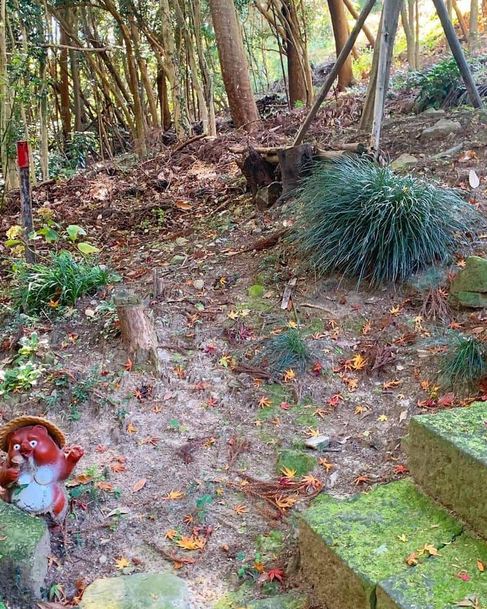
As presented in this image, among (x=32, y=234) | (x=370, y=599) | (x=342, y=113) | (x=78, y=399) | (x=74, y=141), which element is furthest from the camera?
(x=74, y=141)

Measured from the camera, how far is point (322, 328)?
3.35m

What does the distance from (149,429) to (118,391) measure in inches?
12.4

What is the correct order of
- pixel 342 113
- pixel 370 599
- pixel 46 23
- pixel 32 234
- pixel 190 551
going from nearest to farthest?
pixel 370 599, pixel 190 551, pixel 32 234, pixel 342 113, pixel 46 23

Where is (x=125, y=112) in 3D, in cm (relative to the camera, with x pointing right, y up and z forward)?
(-242, 394, 1221)

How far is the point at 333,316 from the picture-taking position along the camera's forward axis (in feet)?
11.2

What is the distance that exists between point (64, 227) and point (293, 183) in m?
2.41

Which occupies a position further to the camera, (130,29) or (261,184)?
(130,29)

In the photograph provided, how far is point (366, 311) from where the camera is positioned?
340 cm

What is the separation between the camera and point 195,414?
2983mm

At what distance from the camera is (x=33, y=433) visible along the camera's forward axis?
2342mm

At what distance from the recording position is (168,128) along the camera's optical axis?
41.1 feet

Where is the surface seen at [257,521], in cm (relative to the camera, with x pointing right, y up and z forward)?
(6, -84, 236)

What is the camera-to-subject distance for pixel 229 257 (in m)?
4.34

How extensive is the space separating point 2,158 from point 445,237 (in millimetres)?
5566

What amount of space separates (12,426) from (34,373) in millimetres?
910

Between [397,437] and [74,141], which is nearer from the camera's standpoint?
[397,437]

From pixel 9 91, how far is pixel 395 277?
5.39m

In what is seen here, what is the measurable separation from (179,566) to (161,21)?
7.97 metres

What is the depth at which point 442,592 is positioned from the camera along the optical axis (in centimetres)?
158

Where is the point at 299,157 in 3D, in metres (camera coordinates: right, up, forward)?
(0.44, 1.15, 4.62)

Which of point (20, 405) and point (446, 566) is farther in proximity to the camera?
point (20, 405)

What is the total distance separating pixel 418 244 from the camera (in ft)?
11.3
